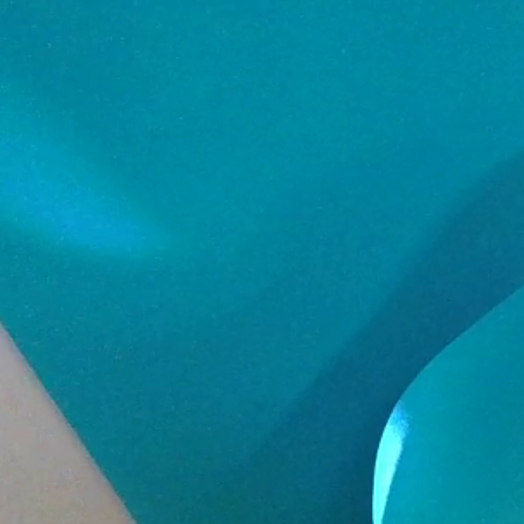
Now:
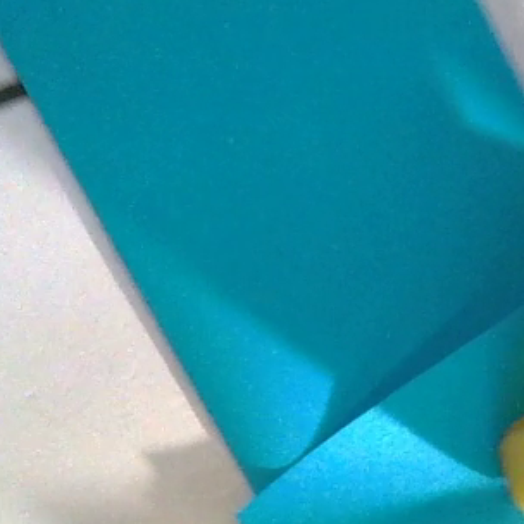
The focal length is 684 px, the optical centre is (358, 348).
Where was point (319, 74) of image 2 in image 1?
out of view
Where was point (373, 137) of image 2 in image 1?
[345, 12]
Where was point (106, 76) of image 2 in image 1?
out of view
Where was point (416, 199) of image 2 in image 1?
[406, 101]
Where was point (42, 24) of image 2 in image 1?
out of view
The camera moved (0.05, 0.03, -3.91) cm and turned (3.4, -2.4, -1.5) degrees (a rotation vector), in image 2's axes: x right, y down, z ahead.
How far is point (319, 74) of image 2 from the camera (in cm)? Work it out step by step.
Match in image 1: out of view, so can't triangulate
Estimated depth: about 14.2 cm
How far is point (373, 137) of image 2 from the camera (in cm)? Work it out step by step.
Match in image 1: (345, 12)
Lens distortion: small
Corrected for the turn = (345, 12) rotated by (-3.4, 2.4, 1.5) degrees = (382, 61)
Shift in y = 61 - 137 = -76 px
Pixels from centre = 61 - 348 = -287 px
Depth = (focal length * move down - pixels from centre * move ahead) / shift = (684 * 0.03 - (-287) * (-3.91)) / (-76) = (20.52 - 1122.17) / (-76) = -1101.65 / (-76) = 14.5 cm
